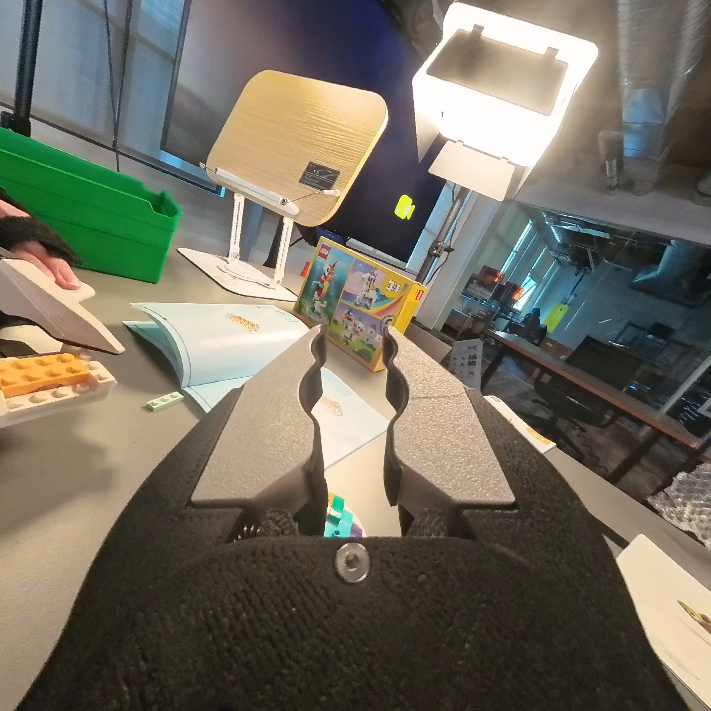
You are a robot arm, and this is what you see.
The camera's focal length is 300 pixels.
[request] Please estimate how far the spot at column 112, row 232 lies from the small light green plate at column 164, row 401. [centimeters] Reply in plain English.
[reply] The small light green plate at column 164, row 401 lies at a distance from the spot at column 112, row 232 of about 26.7 cm.
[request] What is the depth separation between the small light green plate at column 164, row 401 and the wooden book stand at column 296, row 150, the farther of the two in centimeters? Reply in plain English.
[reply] Along the optical axis, the wooden book stand at column 296, row 150 is offset behind the small light green plate at column 164, row 401 by 30.5 cm.
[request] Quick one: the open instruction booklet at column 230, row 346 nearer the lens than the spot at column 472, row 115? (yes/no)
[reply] Yes.
